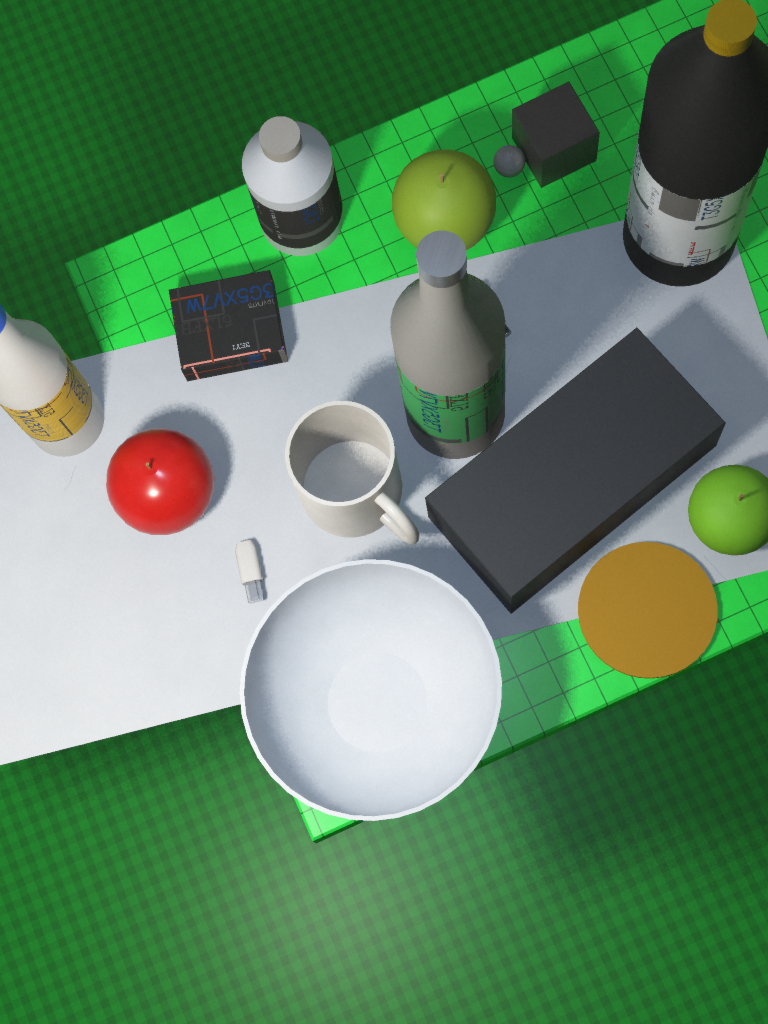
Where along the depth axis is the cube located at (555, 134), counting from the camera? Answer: around 1.28 meters
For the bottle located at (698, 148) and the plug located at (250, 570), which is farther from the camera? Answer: the plug
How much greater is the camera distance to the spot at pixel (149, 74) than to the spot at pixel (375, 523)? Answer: around 0.89 meters
